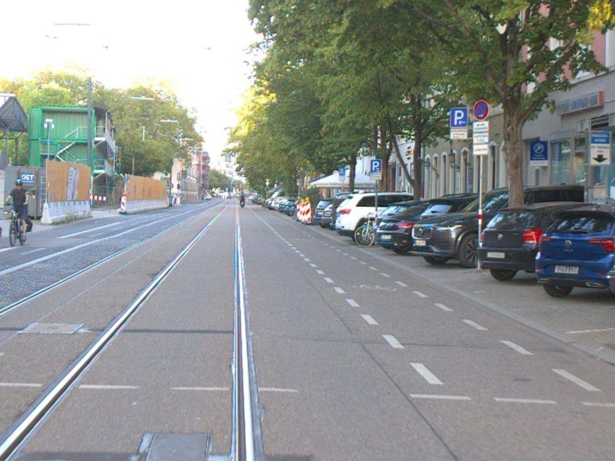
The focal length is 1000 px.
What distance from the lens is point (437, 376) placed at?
9049 millimetres

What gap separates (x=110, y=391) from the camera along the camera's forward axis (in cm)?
781

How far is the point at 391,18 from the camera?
23.3 meters

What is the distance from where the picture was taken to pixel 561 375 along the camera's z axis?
9541 mm

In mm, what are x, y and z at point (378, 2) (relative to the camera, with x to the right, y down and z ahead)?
(1508, -4573, 21034)

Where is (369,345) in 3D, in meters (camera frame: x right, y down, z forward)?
(0.66, 1.17, 10.79)

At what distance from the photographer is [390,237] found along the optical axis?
2795cm

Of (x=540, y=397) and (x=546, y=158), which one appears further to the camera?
(x=546, y=158)

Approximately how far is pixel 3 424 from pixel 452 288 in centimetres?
1264

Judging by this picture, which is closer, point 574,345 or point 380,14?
point 574,345

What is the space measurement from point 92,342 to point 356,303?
5567mm

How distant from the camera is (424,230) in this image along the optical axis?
22.7 m

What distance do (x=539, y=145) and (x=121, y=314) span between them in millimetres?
24599

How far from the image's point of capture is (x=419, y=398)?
7.98m

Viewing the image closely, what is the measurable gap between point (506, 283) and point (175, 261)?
772 centimetres

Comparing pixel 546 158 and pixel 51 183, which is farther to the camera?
pixel 51 183

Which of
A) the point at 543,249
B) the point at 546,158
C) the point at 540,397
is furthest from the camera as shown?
the point at 546,158

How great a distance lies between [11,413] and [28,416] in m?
0.19

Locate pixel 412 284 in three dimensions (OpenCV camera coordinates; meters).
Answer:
(1.99, 0.98, 19.09)

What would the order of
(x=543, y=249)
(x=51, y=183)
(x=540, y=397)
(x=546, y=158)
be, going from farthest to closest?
1. (x=51, y=183)
2. (x=546, y=158)
3. (x=543, y=249)
4. (x=540, y=397)

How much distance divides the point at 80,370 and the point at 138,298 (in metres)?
6.07

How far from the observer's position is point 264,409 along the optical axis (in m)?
7.34

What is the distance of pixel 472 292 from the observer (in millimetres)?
17564
